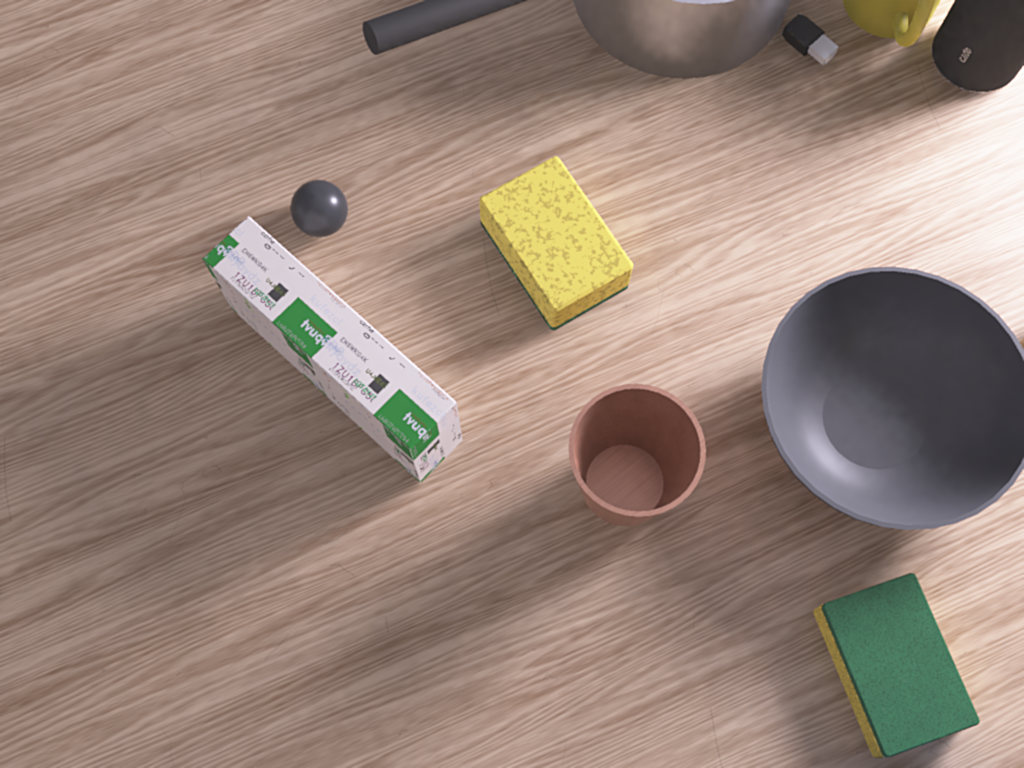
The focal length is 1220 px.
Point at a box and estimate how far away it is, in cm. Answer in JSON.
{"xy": [336, 349], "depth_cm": 74.2}
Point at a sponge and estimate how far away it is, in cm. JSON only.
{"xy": [555, 243], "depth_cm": 81.6}
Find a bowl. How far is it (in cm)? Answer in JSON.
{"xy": [897, 398], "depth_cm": 81.8}
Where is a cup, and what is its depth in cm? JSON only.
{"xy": [635, 453], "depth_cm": 80.7}
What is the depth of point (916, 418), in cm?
81.4
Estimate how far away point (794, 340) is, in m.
0.801
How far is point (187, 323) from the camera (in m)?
0.841
